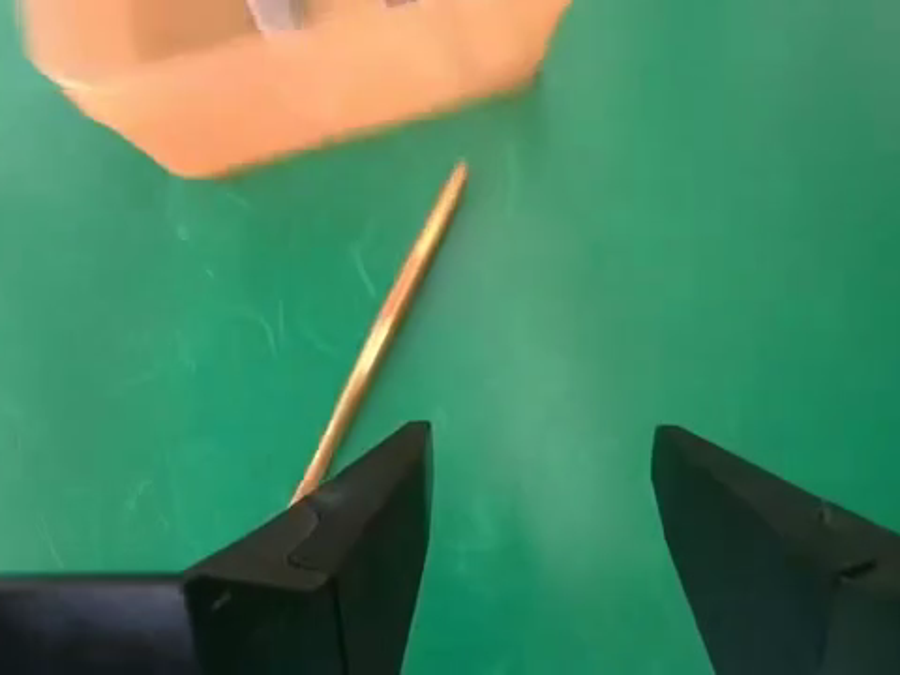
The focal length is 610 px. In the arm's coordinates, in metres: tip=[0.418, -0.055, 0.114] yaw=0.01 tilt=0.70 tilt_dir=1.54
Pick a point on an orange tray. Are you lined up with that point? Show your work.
Orange tray: pixel (287, 85)
Spot straight below the gripper: (506, 509)
Error right in the image: about -0.079 m
Error up in the image: about 0.137 m
Image right, in the arm's axes = (cos(yaw), sin(yaw)) = (cos(0.01), sin(0.01)) = (1.000, 0.010)
Image up, in the arm's axes = (-sin(yaw), cos(yaw)) = (-0.010, 1.000)
Move = error right * image right + error up * image up = -0.079 * (1.000, 0.010) + 0.137 * (-0.010, 1.000) = (-0.080, 0.136) m
New position = tip + move = (0.418, -0.055) + (-0.080, 0.136) = (0.338, 0.081) m
Length of the move = sqrt((-0.080)^2 + 0.136^2) = 0.158 m
Lined up (within 0.02 m)? 0.158 >= 0.02, so no
